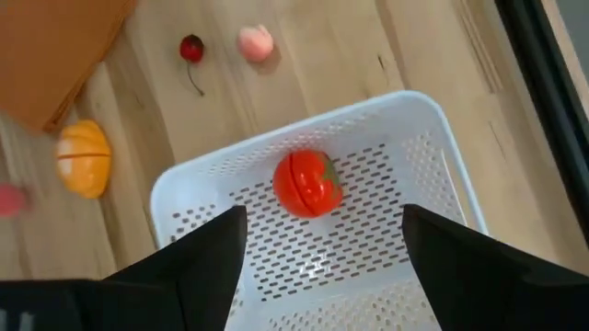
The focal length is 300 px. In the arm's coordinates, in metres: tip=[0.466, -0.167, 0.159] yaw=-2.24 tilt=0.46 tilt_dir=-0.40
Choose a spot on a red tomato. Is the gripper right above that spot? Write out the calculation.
Red tomato: pixel (307, 188)
Where the gripper would land: (335, 204)
Gap right in the picture ≈ -0.019 m
Gap up in the picture ≈ 0.012 m
Picture right, in the arm's axes = (cos(yaw), sin(yaw)) = (cos(-2.24), sin(-2.24)) = (-0.620, -0.784)
Picture up, in the arm's axes = (-sin(yaw), cos(yaw)) = (0.784, -0.620)
Move = gap right × picture right + gap up × picture up = -0.019 × (-0.620, -0.784) + 0.012 × (0.784, -0.620) = (0.021, 0.007) m
Target = tip + move = (0.466, -0.167) + (0.021, 0.007) = (0.487, -0.160) m
Length of the move = √(0.021² + 0.007²) = 0.022 m
Lined up (within 0.02 m)? 0.022 ≥ 0.02, so no
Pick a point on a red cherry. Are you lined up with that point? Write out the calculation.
Red cherry: pixel (190, 45)
Where the gripper would land: (335, 204)
Gap right in the picture ≈ -0.129 m
Gap up in the picture ≈ 0.140 m
Picture right, in the arm's axes = (cos(yaw), sin(yaw)) = (cos(-2.24), sin(-2.24)) = (-0.620, -0.784)
Picture up, in the arm's axes = (-sin(yaw), cos(yaw)) = (0.784, -0.620)
Move = gap right × picture right + gap up × picture up = -0.129 × (-0.620, -0.784) + 0.140 × (0.784, -0.620) = (0.190, 0.014) m
Target = tip + move = (0.466, -0.167) + (0.190, 0.014) = (0.656, -0.153) m
Length of the move = √(0.190² + 0.014²) = 0.191 m
Lined up (within 0.02 m)? 0.191 ≥ 0.02, so no
